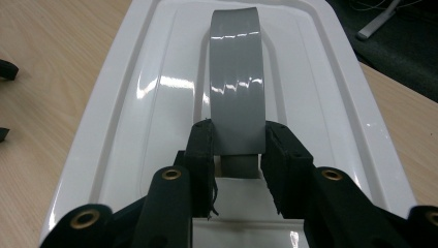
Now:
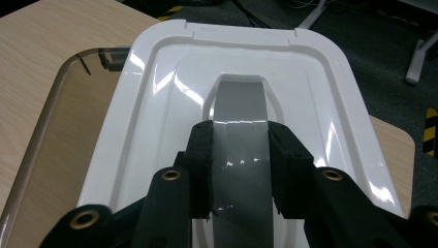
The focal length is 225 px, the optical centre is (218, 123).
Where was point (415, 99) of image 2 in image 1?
out of view
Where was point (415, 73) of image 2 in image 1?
out of view
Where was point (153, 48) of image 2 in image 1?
out of view
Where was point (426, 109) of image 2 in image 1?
out of view
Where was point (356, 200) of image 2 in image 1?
on the gripper
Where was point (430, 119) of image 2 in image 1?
out of view
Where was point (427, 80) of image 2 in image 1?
out of view
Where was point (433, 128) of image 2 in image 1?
out of view
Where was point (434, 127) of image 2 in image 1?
out of view
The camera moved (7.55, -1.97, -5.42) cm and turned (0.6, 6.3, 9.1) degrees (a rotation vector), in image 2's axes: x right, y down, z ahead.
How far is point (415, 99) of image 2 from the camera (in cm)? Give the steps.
Match in image 1: out of view, so can't triangulate
Depth ≈ 130.1 cm
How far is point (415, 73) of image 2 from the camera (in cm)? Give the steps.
Match in image 1: out of view, so can't triangulate
Depth ≈ 136.4 cm
